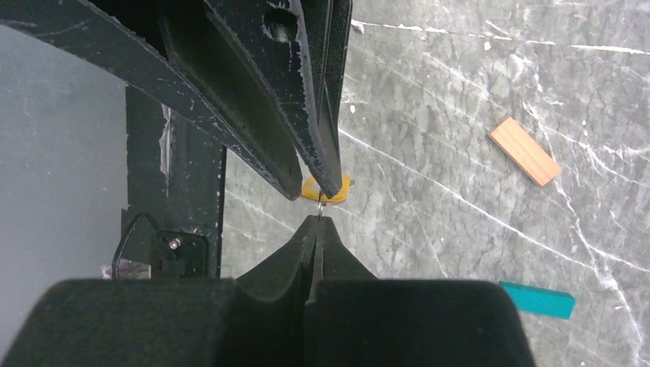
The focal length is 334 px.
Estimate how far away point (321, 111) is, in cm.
11.0
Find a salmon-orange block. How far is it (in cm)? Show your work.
Location: (524, 149)
Edge pixels: (497, 124), (552, 180)
Apparent span = sqrt((552 - 497)^2 + (180 - 124)^2) = 78 px
Actual span: about 7.8 cm
Distance from the camera = focal length * actual span / apparent span = 334 * 7.8 / 78 = 33.4 cm
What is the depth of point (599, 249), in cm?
34.7
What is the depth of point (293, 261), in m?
0.09
